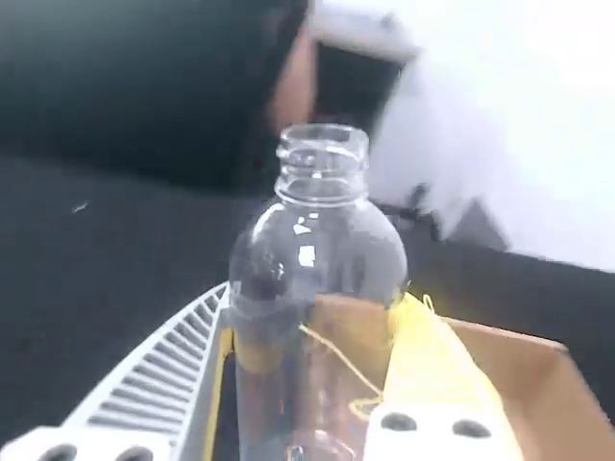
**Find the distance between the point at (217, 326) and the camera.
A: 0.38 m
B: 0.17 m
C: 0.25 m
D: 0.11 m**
D

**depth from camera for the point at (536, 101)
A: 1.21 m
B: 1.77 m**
A

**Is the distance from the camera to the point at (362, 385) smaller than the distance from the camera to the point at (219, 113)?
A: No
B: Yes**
B

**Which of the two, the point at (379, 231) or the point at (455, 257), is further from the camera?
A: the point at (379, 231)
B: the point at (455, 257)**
B

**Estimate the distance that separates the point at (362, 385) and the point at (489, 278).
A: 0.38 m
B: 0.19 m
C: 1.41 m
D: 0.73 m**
A

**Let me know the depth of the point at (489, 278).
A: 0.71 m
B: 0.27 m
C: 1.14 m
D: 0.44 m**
D

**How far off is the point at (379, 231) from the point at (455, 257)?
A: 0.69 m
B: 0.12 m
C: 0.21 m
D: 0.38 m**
D

